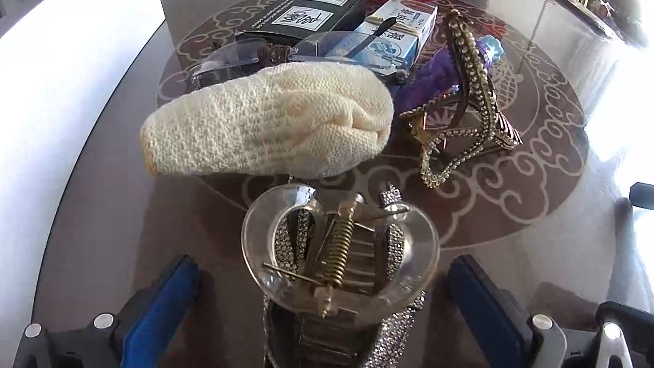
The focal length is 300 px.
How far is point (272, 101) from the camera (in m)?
0.095
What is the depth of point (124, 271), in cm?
10.6
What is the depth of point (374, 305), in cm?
6.6
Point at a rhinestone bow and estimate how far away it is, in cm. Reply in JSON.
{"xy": [339, 273], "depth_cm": 7.1}
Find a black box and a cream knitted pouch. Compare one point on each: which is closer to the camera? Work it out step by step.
Black box: at (310, 12), depth ≈ 17.0 cm
Cream knitted pouch: at (271, 128), depth ≈ 9.5 cm
Depths: 9.5 < 17.0
Answer: cream knitted pouch
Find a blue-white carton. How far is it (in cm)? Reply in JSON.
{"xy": [392, 31], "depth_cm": 17.1}
